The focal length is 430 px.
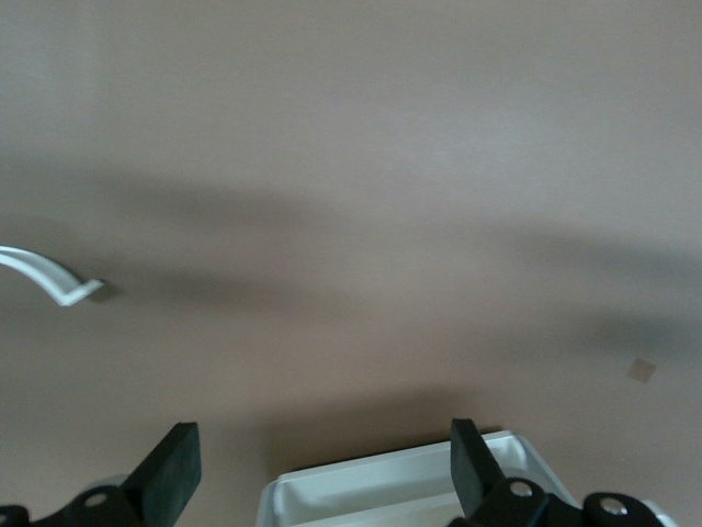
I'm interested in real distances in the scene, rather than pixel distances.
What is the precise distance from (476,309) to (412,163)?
0.524ft

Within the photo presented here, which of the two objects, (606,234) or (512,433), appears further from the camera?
(512,433)

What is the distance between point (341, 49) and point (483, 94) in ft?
0.435

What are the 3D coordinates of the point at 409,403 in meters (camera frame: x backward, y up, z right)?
(-0.448, -0.142, 0.058)

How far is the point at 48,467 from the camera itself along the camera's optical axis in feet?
1.391

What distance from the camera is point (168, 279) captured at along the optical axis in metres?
0.392

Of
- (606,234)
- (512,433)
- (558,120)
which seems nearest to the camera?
(558,120)

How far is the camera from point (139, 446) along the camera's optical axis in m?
0.429

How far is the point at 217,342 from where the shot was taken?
0.411 meters

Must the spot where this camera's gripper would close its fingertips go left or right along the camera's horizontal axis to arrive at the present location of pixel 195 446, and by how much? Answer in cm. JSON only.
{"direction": "left", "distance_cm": 4.4}

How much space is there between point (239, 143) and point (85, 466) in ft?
1.179

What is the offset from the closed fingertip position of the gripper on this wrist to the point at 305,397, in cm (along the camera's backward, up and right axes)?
(-27.0, -7.0, -4.0)

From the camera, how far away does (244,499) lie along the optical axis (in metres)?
0.455

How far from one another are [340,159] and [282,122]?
6.0 centimetres

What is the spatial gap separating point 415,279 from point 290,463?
0.778ft

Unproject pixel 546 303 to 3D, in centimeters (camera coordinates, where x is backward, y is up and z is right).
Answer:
(-43.7, -3.6, 19.9)

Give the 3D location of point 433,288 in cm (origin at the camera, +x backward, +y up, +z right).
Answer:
(-42.1, -2.0, 7.8)

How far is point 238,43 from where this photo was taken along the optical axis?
0.353 meters

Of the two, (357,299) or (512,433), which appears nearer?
(357,299)

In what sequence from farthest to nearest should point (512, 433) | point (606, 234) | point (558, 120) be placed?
point (512, 433), point (606, 234), point (558, 120)

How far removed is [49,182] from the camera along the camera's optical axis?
36.3 centimetres

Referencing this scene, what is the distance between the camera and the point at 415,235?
0.407 metres

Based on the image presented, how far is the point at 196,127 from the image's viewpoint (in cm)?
36.5

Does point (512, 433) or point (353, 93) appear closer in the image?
point (353, 93)

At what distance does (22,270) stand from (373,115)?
1.074 feet

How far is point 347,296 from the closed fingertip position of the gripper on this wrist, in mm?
252

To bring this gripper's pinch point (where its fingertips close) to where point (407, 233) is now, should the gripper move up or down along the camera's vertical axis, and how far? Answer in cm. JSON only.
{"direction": "up", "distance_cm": 9.6}
